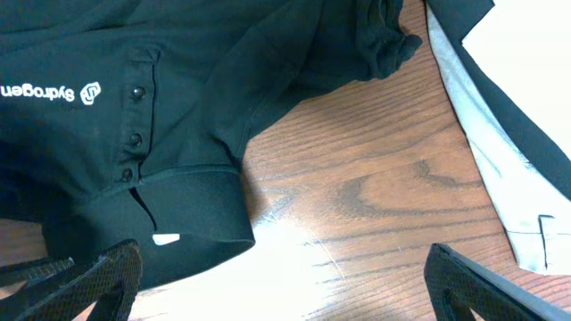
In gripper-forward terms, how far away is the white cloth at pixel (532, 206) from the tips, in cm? About 14 centimetres.
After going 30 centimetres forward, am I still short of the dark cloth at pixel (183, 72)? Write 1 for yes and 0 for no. 0
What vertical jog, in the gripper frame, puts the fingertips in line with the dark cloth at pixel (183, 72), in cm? Up by 3 centimetres.
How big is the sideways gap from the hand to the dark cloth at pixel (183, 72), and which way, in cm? Left by 10 centimetres.
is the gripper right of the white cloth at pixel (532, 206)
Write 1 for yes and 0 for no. 0
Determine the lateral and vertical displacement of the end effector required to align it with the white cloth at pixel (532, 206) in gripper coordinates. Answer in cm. Right by 22 centimetres, down by 7 centimetres.
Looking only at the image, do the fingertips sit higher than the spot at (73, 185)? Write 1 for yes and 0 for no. 0.
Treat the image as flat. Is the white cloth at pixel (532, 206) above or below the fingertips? Above.
